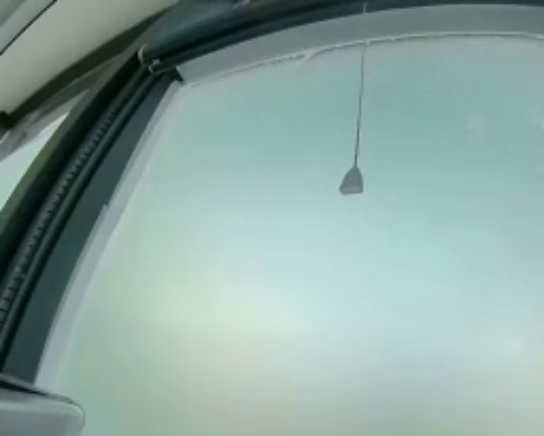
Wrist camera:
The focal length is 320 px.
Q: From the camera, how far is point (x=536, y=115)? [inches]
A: Roughly 13.1 in.
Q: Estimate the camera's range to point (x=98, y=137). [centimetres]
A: Roughly 51.6 cm.
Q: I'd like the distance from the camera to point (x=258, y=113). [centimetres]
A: Roughly 51.1 cm.
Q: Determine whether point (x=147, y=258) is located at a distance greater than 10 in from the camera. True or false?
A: True.
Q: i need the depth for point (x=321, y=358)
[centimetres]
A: Roughly 22.9 cm.
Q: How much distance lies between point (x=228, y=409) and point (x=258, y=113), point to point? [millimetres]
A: Roughly 425 mm.
